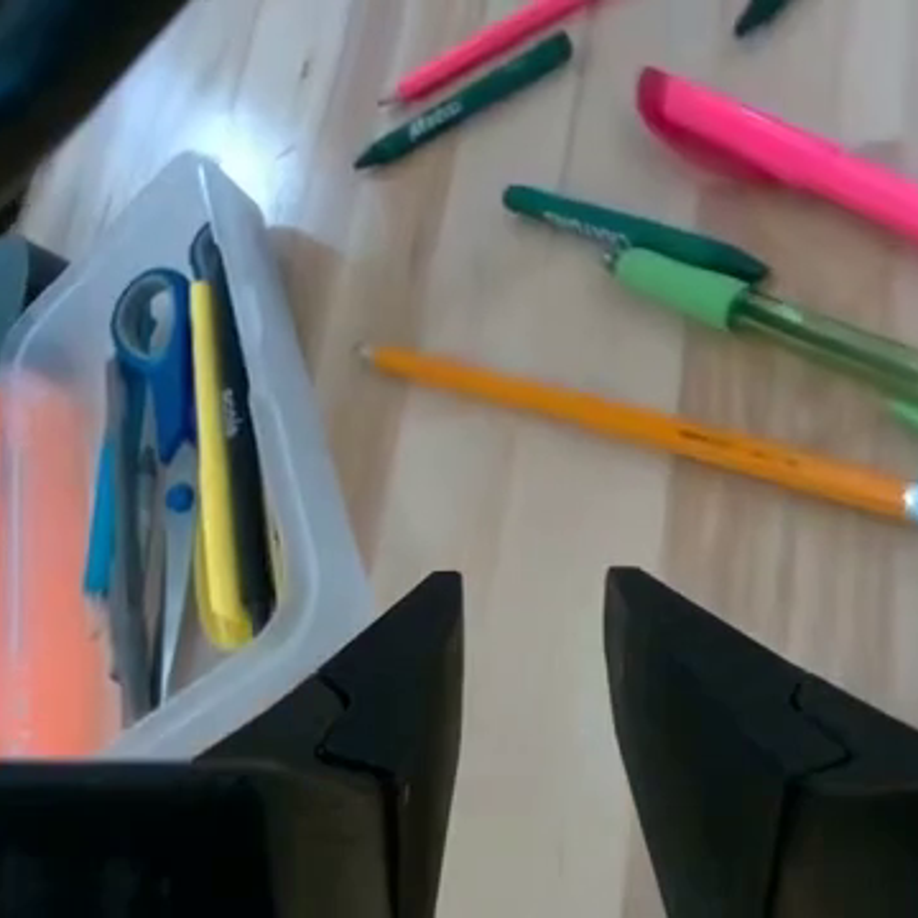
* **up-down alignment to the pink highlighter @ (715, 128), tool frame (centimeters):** up by 6
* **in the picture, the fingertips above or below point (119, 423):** below
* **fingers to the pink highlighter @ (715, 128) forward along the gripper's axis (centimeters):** 12
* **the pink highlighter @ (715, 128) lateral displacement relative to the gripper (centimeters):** right by 5
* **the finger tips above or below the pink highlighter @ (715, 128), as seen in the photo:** below
